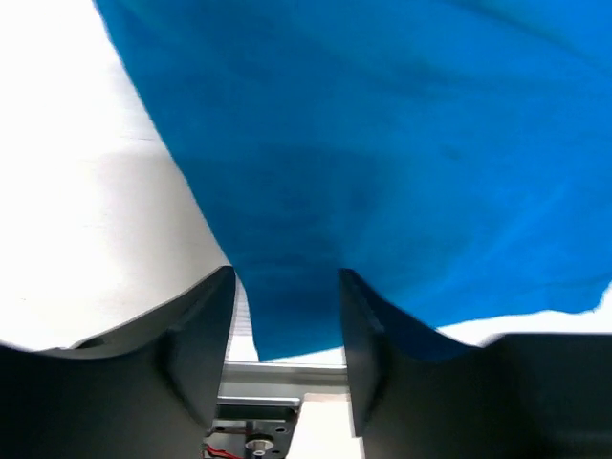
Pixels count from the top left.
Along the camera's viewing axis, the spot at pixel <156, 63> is 10.4 centimeters out.
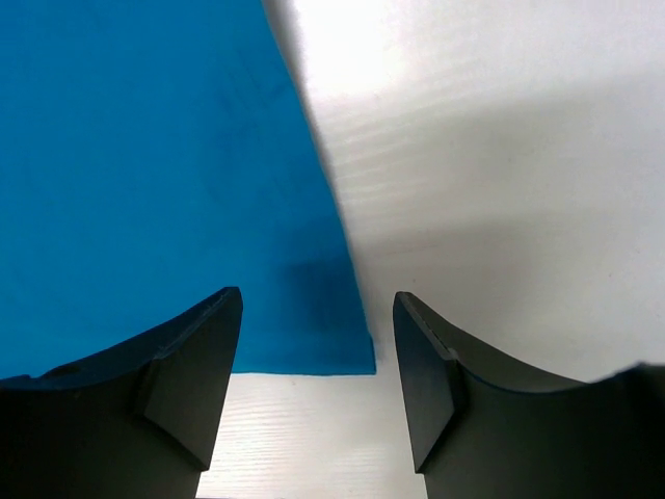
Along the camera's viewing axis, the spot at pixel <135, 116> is 16.4 centimeters out.
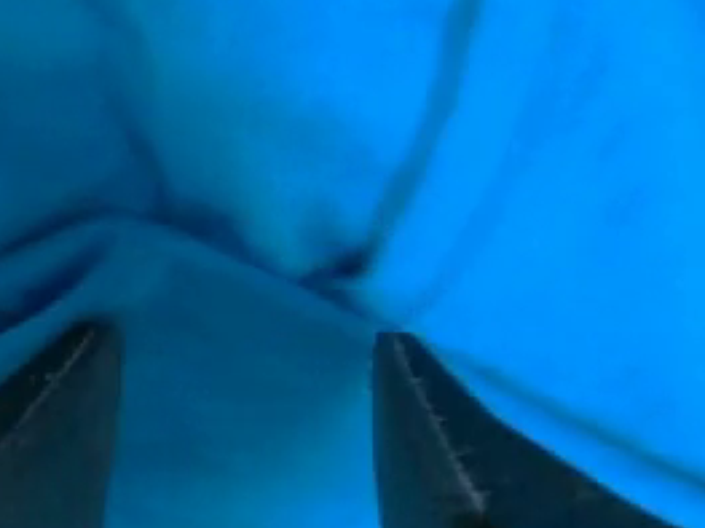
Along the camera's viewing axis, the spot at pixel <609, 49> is 15.9 centimeters out.
